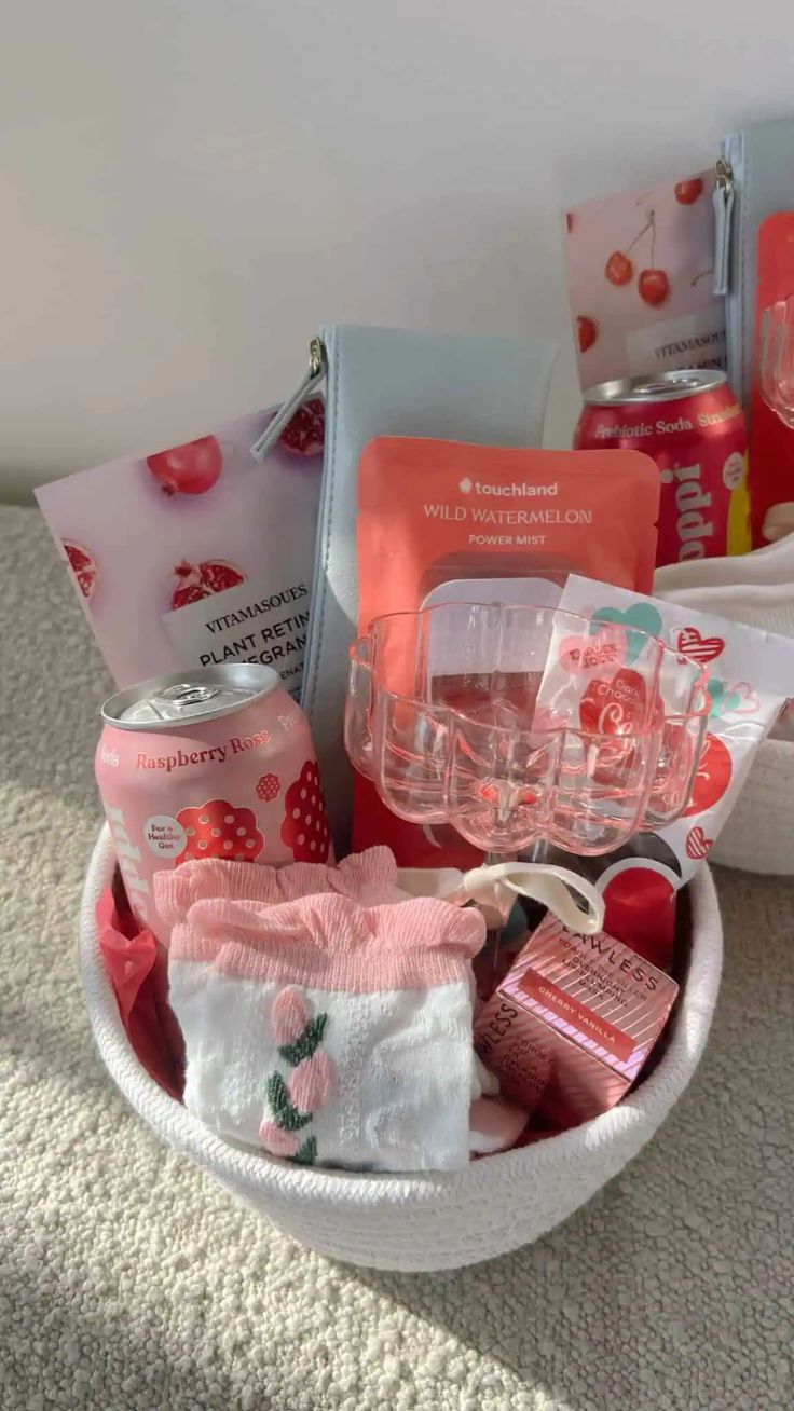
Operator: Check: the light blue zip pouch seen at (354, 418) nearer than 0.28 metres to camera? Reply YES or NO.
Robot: NO.
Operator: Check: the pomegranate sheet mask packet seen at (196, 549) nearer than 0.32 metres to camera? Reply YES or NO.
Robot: NO.
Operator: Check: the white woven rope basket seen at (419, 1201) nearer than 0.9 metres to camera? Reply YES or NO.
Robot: YES.
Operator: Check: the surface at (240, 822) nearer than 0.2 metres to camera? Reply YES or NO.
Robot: NO.
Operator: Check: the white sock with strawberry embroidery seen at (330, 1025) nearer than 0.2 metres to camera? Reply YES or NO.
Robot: NO.
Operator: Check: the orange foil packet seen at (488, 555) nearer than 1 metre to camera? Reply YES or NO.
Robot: YES.
